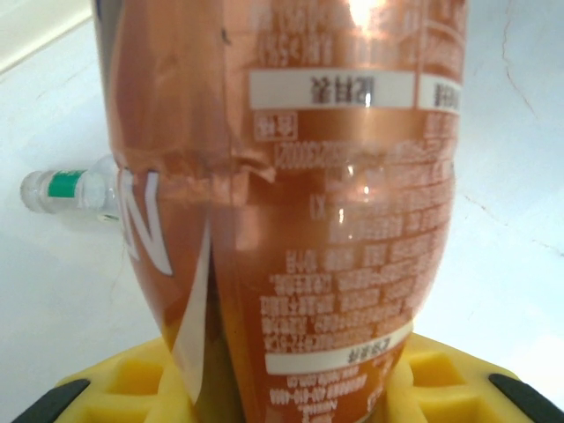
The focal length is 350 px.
Operator: what's the real distance the point at (510, 302) to the point at (125, 300)
Answer in a sentence.
Robot: They're about 32.4 centimetres apart.
Operator: What distance separates the point at (364, 332) from the point at (155, 189)? Tell me briefly.
Robot: Roughly 4.2 centimetres.
Operator: I'm trying to figure out if the point at (125, 300) or the point at (374, 361) is closer to the camera. Which? Answer in a sentence.
Robot: The point at (374, 361) is closest.
